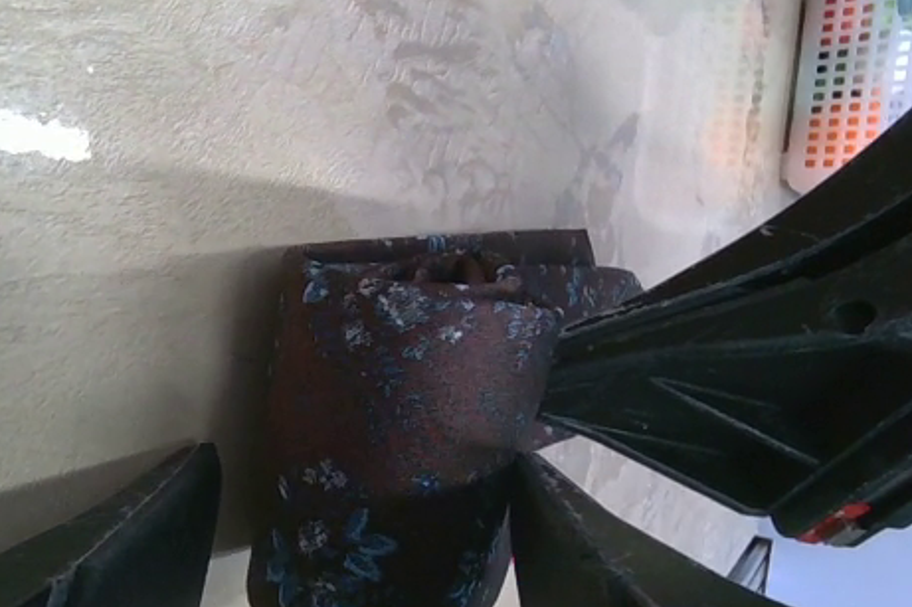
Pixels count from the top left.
Verify: TCP axis passes within 1.7 cm of the patterned fabric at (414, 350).
no
